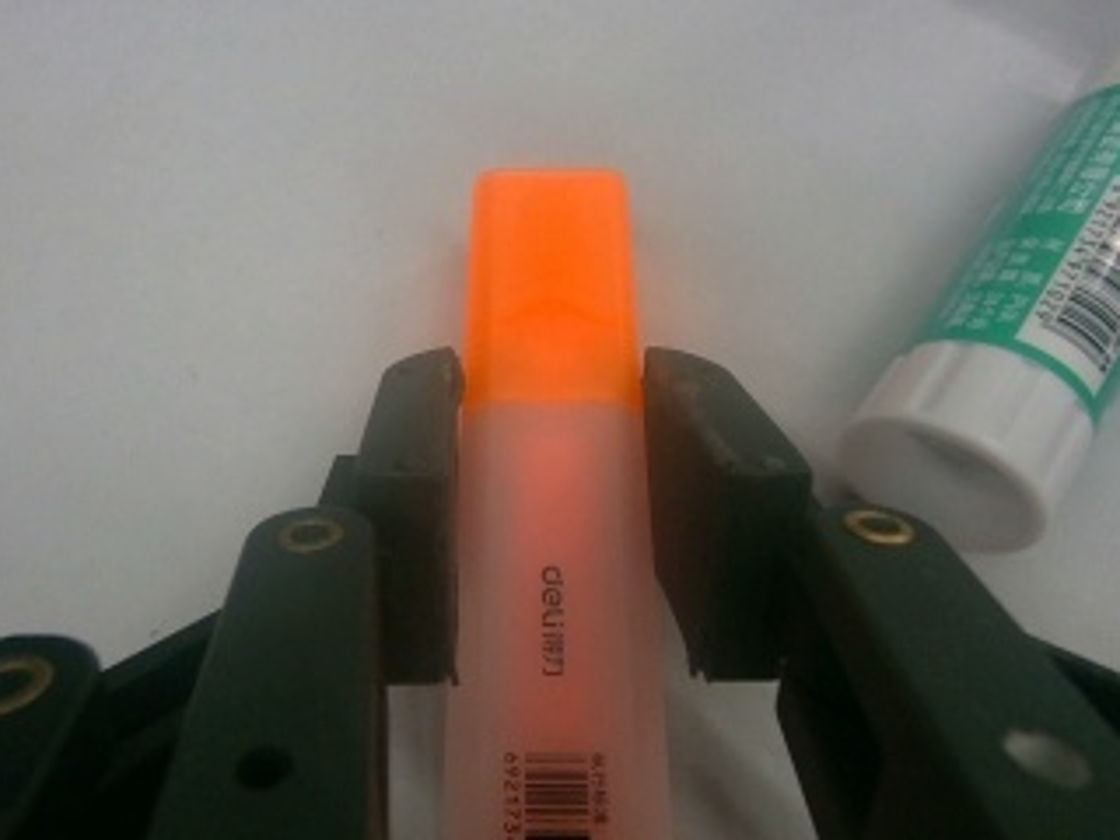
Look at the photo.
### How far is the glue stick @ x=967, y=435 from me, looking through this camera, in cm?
8.6 cm

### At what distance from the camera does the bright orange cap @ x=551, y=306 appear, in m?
0.096 m

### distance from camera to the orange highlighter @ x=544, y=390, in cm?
9.2 cm

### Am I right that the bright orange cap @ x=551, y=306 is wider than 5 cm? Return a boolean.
false

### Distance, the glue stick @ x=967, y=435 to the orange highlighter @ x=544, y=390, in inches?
1.9 in

